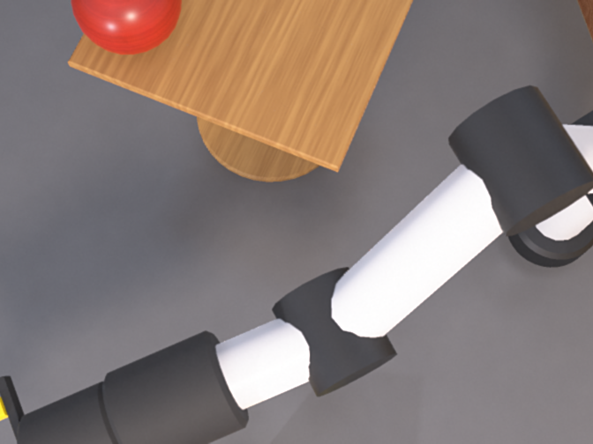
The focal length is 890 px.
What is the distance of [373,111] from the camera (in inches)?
31.53

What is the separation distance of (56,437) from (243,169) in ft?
1.056

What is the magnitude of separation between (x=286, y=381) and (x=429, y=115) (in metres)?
0.351

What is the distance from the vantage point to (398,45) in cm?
82.0

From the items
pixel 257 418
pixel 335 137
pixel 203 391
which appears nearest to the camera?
pixel 203 391

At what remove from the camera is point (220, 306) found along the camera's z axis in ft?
2.458

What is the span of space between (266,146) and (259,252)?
9.5 centimetres

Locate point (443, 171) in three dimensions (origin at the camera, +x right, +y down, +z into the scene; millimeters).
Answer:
(129, -45, 784)

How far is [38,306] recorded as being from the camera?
749 mm

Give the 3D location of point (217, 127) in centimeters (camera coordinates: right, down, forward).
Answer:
(-7.0, -8.4, 78.8)

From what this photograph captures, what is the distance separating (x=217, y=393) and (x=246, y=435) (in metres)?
0.215

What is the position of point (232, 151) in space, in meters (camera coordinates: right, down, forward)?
(-0.056, -0.062, 0.781)

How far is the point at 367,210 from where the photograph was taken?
2.538 feet

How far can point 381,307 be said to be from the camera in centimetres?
51.0

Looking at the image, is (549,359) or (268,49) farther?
(549,359)

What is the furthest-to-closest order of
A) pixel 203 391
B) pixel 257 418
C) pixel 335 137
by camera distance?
pixel 257 418, pixel 335 137, pixel 203 391

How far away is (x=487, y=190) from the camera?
0.468m

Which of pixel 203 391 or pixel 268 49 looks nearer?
pixel 203 391

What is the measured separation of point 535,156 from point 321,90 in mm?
173

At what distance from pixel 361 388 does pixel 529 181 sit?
327 millimetres

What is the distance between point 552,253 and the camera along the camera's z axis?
726mm

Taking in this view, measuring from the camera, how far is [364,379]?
731mm

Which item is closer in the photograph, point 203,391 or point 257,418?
point 203,391
